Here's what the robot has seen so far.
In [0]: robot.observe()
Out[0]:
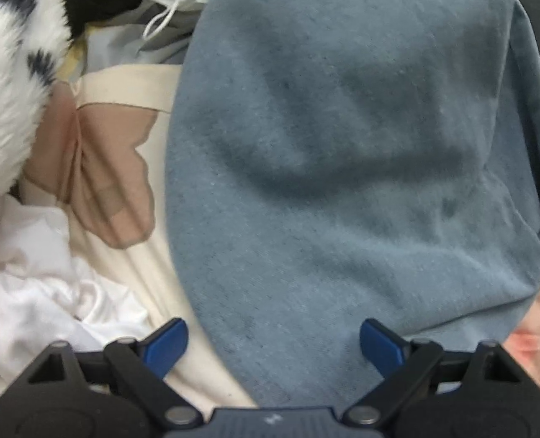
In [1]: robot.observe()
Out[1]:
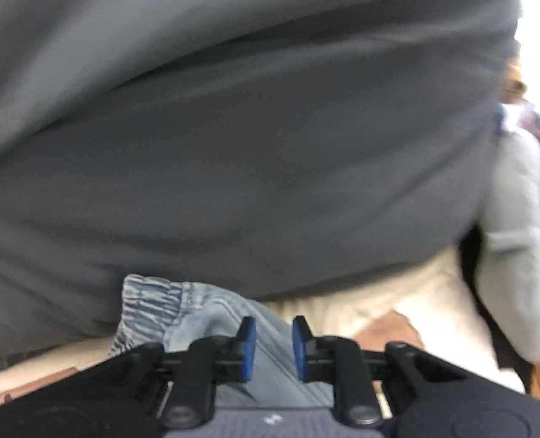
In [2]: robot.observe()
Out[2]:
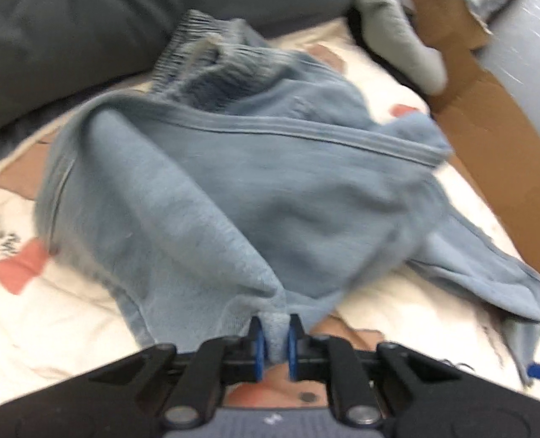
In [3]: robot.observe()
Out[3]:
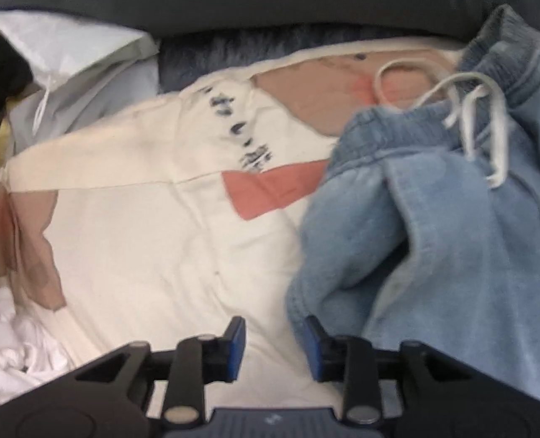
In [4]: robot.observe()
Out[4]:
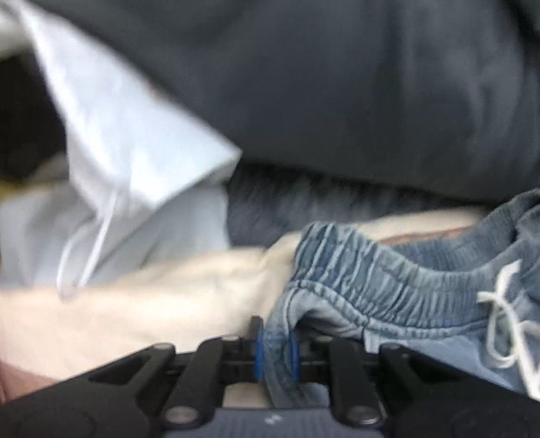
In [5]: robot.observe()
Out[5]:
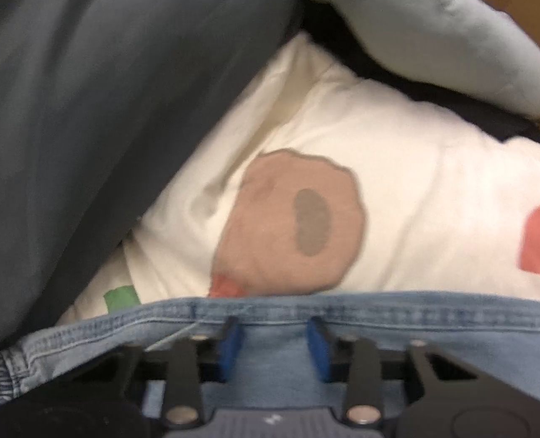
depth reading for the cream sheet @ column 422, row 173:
15.2 cm
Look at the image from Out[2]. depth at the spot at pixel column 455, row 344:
35.9 cm
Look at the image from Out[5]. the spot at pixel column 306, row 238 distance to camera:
14.9 cm
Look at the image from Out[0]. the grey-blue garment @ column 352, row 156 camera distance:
17.7 cm
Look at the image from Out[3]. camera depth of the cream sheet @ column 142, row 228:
22.2 cm
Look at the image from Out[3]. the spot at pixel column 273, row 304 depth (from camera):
21.5 cm
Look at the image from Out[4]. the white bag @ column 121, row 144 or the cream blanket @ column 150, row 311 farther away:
The cream blanket
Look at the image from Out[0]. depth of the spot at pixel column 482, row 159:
19.4 cm
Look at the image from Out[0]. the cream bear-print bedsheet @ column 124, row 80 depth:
19.4 cm
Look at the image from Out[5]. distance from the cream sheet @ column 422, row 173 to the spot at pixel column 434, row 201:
1.7 cm
